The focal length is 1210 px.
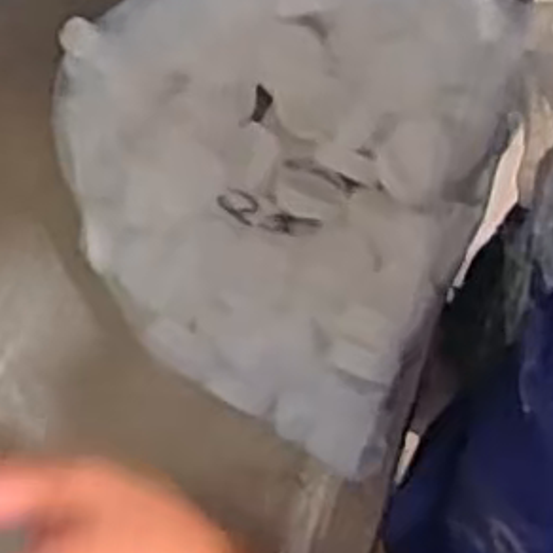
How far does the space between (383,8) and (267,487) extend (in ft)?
0.721

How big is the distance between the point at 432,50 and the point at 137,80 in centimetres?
13.1

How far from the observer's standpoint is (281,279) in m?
0.514

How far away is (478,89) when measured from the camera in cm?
52.3

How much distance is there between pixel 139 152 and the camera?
1.760 feet

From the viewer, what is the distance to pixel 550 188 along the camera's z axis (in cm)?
46.4

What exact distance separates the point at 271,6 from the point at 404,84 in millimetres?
69

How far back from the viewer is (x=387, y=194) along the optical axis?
540mm

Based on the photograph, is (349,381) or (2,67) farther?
(2,67)

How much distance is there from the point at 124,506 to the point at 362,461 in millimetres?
156

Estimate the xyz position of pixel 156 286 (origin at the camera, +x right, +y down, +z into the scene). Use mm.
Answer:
(-52, 4, 526)

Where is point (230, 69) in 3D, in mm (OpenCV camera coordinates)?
(-21, -93, 543)

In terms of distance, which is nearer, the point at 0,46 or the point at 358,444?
the point at 358,444

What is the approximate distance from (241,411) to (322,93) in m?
0.147

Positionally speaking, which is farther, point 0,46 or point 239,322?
point 0,46

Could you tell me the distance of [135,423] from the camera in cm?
55.1

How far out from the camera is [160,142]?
1.760 ft

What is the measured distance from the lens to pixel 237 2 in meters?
0.540

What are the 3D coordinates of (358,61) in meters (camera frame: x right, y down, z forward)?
(0.037, -0.096, 0.540)

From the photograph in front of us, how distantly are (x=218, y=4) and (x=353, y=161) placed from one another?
92mm

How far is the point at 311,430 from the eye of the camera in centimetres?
52.7
